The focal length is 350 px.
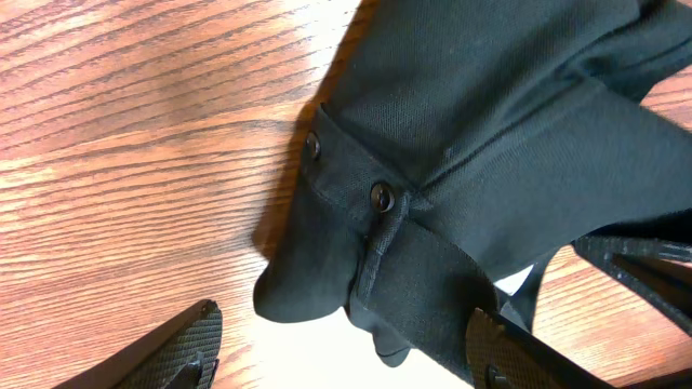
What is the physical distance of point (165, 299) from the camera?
0.733 feet

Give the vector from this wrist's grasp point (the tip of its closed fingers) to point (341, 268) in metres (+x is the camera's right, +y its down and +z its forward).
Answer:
(-0.002, -0.001, 0.061)

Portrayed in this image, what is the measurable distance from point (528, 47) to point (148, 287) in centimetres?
23.9

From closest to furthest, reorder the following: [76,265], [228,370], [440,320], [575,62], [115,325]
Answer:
[228,370] < [440,320] < [575,62] < [76,265] < [115,325]

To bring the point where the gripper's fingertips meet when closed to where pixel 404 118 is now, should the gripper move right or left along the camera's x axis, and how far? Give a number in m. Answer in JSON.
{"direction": "right", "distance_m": 0.025}

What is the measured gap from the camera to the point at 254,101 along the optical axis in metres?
0.177

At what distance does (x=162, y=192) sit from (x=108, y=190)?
2.7cm

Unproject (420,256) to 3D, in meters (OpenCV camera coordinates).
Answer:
(0.027, 0.022, 0.128)

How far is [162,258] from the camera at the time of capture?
0.687 feet

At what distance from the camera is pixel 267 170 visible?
19.5 centimetres

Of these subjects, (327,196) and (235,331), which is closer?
(235,331)

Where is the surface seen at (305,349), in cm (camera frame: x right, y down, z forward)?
(-3.2, 11.7, 26.6)

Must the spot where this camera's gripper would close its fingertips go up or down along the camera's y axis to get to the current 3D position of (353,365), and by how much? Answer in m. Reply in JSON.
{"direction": "down", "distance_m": 0.105}

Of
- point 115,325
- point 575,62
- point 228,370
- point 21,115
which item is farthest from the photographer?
point 115,325

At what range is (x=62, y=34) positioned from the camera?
0.151 meters

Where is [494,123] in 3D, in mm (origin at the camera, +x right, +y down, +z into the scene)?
(58, -28, 137)

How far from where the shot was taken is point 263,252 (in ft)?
0.720

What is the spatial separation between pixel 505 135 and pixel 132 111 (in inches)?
6.75

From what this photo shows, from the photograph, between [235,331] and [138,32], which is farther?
[138,32]

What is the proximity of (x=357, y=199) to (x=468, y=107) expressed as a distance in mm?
57

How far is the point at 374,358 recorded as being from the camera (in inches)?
11.19

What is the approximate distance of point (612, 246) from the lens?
16.2cm

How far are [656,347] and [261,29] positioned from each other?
460 millimetres

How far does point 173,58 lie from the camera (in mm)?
162

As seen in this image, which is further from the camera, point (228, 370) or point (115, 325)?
point (115, 325)

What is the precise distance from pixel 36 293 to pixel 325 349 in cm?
19.0

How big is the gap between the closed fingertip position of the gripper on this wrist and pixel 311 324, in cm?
17.3
